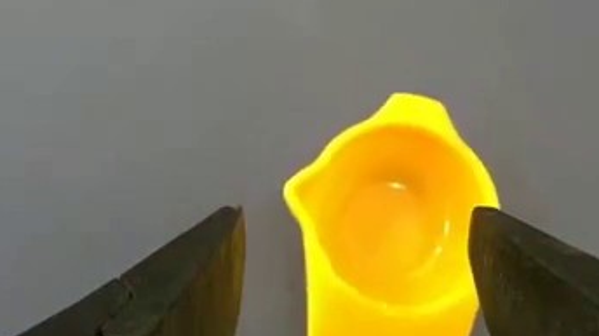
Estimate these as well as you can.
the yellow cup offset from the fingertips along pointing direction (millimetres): 51
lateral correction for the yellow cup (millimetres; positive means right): 14
